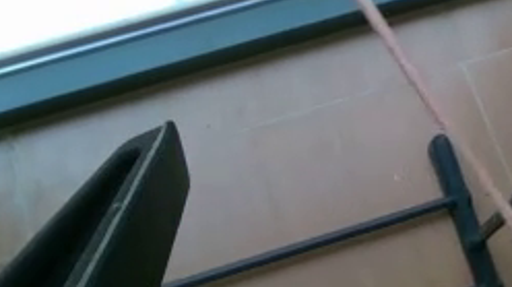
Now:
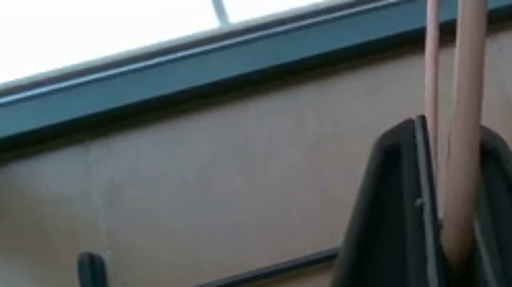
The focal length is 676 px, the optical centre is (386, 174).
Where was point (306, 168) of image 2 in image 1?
[248, 162]
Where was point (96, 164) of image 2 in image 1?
[18, 163]
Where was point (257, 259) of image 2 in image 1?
[197, 261]
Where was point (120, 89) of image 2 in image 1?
[42, 81]
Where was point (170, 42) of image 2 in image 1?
[96, 27]
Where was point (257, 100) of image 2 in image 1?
[193, 89]
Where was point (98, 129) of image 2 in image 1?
[19, 124]
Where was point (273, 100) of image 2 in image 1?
[211, 88]
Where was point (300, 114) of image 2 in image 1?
[241, 103]
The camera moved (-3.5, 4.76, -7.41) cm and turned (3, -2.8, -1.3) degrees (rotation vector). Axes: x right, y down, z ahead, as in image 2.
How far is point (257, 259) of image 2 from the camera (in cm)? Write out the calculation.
Same point in image 1: (197, 261)
Lens distortion: small
Without the rotation = (197, 261) rotated by (-3, 2.8, 1.3) degrees = (229, 292)
Disparity in y = 292 - 259 = 33 px
Pixels from centre = 292 - 174 = 118 px
Depth = (focal length * move down - pixels from centre * move ahead) / disparity = (676 * 4.76 - 118 * (-7.41)) / 33 = (3217.76 - (-874.38)) / 33 = 4092.14 / 33 = 124.0 cm
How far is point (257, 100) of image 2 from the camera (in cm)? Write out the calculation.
Same point in image 1: (193, 89)
Lens distortion: small
Without the rotation = (193, 89) rotated by (-3, 2.8, 1.3) degrees = (231, 122)
Disparity in x = 231 - 257 = -26 px
Pixels from centre = 231 - 386 = -155 px
Depth = (focal length * move right - pixels from centre * move ahead) / disparity = (676 * (-3.5) - (-155) * (-7.41)) / (-26) = (-2366 - 1148.55) / (-26) = -3514.55 / (-26) = 135.2 cm
